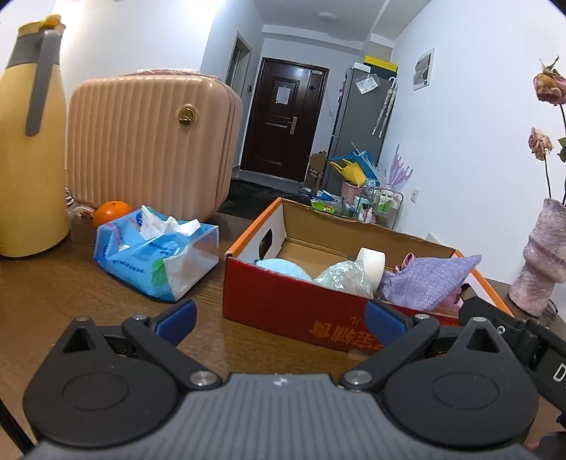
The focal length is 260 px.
Question: How much farther from the viewer is the spot at (304, 12) than the lavender knitted cloth near (430, 280) in metres?
Answer: 2.51

Question: distance from camera to the spot at (313, 10) in metres?
Answer: 2.60

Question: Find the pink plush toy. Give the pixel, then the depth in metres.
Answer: Not in the image

Question: how far between the spot at (253, 444) and the spot at (65, 227)
Measure in metres.
Answer: 0.40

